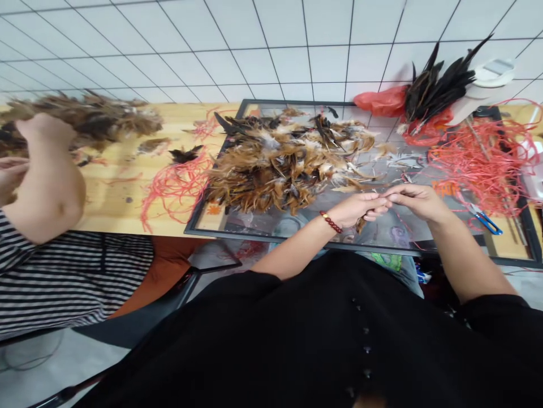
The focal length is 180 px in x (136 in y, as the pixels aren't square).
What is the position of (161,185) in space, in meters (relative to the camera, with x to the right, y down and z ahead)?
(-0.298, -0.067, 0.611)

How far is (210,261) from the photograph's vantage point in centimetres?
141.2

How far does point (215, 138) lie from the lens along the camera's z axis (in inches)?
24.49

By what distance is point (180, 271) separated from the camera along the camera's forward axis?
2.782 ft

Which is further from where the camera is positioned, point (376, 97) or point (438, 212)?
point (376, 97)

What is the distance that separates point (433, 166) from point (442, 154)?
5.6 cm

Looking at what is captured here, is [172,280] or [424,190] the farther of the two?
[172,280]

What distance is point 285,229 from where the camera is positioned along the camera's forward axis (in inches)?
23.26

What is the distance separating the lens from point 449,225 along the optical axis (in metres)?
0.236

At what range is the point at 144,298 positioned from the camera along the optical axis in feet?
2.560

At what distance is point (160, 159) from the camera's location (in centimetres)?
66.6

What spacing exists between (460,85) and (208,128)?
26.88 inches

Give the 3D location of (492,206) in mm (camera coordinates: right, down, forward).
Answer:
(513, 6, 301)

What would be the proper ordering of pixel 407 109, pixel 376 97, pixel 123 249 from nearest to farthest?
pixel 407 109 < pixel 376 97 < pixel 123 249

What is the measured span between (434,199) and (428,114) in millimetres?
331

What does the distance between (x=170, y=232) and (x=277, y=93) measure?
2.033 feet

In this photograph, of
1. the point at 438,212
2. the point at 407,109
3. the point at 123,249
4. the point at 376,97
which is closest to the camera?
the point at 438,212

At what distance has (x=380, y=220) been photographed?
0.500 m

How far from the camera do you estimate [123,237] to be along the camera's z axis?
826 millimetres

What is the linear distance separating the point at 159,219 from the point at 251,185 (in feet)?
0.965

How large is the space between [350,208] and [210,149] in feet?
1.629

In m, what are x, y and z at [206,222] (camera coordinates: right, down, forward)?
(-0.157, 0.065, 0.518)

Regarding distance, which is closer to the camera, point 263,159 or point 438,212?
point 438,212
